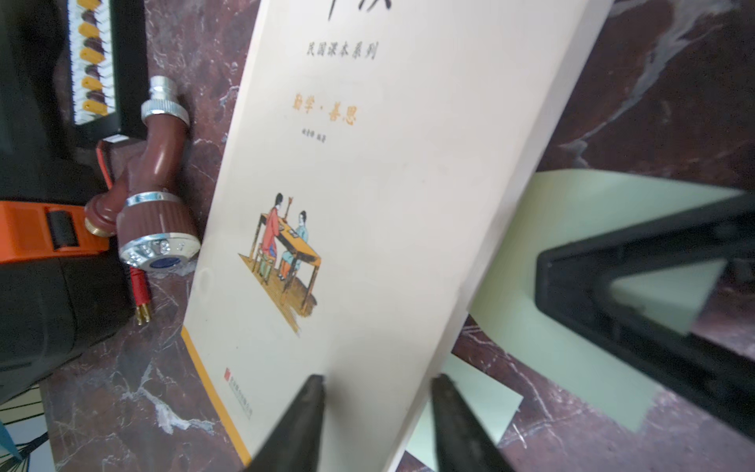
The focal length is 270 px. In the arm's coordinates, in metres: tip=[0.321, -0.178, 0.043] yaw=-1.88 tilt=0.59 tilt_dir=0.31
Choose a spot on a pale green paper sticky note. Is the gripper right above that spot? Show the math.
Pale green paper sticky note: at (494, 402)
Where the gripper would land: (402, 348)
Offset right in the image ~ 0.039 m
Offset up in the image ~ -0.015 m
Image right, in the arm's axes = (cos(yaw), sin(yaw)) = (cos(-1.88), sin(-1.88)) = (-0.304, -0.953)
Image up, in the arm's axes = (-sin(yaw), cos(yaw)) = (0.953, -0.304)
Move = offset right * image right + offset up * image up = 0.039 * (-0.304, -0.953) + (-0.015) * (0.953, -0.304) = (-0.026, -0.033) m
New position = tip + move = (0.321, -0.178) + (-0.026, -0.033) = (0.295, -0.211) m
Distance to move = sqrt((-0.026)**2 + (-0.033)**2) = 0.042 m
Lined up (within 0.02 m)? 0.042 >= 0.02, so no
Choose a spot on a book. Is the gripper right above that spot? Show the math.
Book: at (399, 104)
Where the gripper would land: (402, 348)
Offset right in the image ~ 0.008 m
Offset up in the image ~ 0.093 m
Image right, in the arm's axes = (cos(yaw), sin(yaw)) = (cos(-1.88), sin(-1.88)) = (-0.304, -0.953)
Image up, in the arm's axes = (-sin(yaw), cos(yaw)) = (0.953, -0.304)
Move = offset right * image right + offset up * image up = 0.008 * (-0.304, -0.953) + 0.093 * (0.953, -0.304) = (0.086, -0.036) m
New position = tip + move = (0.321, -0.178) + (0.086, -0.036) = (0.407, -0.214) m
Distance to move = sqrt(0.086**2 + (-0.036)**2) = 0.093 m
Lined up (within 0.02 m)? 0.093 >= 0.02, so no
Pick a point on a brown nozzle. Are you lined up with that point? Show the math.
Brown nozzle: at (140, 210)
Where the gripper would land: (402, 348)
Offset right in the image ~ -0.146 m
Offset up in the image ~ 0.064 m
Image right, in the arm's axes = (cos(yaw), sin(yaw)) = (cos(-1.88), sin(-1.88)) = (-0.304, -0.953)
Image up, in the arm's axes = (-sin(yaw), cos(yaw)) = (0.953, -0.304)
Move = offset right * image right + offset up * image up = -0.146 * (-0.304, -0.953) + 0.064 * (0.953, -0.304) = (0.105, 0.120) m
New position = tip + move = (0.321, -0.178) + (0.105, 0.120) = (0.426, -0.058) m
Distance to move = sqrt(0.105**2 + 0.120**2) = 0.159 m
Lined up (within 0.02 m)? 0.159 >= 0.02, so no
